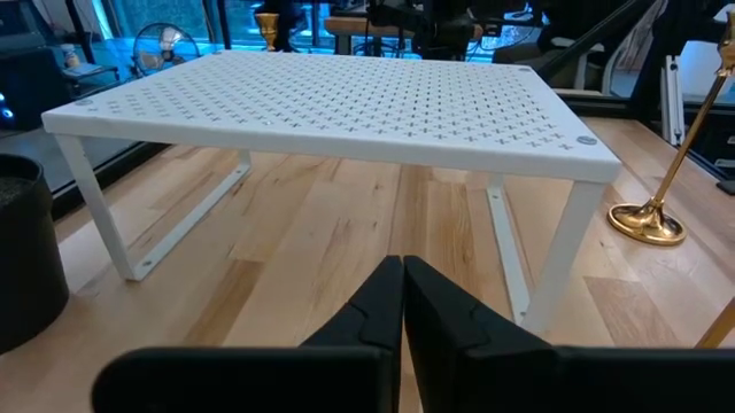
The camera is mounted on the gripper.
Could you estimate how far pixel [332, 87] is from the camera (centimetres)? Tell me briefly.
Looks like 29.8 cm.

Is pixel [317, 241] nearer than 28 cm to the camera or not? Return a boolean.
False

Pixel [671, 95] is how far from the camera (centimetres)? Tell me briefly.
I'd say 65.6 cm.

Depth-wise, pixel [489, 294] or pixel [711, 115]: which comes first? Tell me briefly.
Pixel [489, 294] is closest.

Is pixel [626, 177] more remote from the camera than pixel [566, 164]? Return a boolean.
True

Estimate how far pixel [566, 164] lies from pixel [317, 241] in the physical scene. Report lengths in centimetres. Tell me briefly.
24.1 cm or so.

